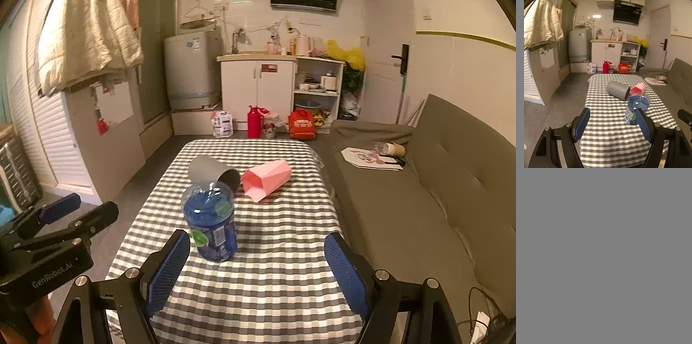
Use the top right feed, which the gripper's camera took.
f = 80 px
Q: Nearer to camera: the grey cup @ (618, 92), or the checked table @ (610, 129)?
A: The checked table.
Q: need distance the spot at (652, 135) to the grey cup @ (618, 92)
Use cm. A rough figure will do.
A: Approximately 30 cm.
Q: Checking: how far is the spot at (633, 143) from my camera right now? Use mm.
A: Approximately 188 mm.
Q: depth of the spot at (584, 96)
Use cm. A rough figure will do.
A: Approximately 116 cm.
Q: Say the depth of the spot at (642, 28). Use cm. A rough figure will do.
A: Approximately 178 cm.
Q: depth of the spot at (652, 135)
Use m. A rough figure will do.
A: Approximately 0.05 m.
